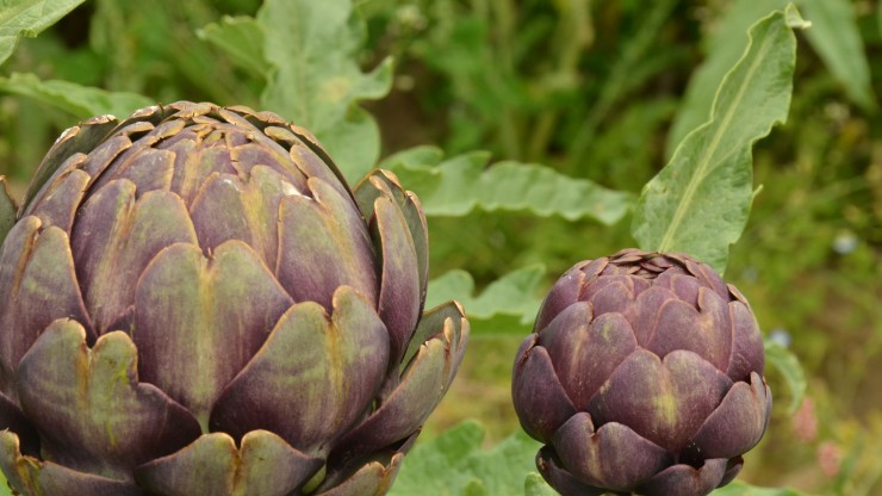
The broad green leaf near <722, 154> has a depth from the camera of 46.6 cm.
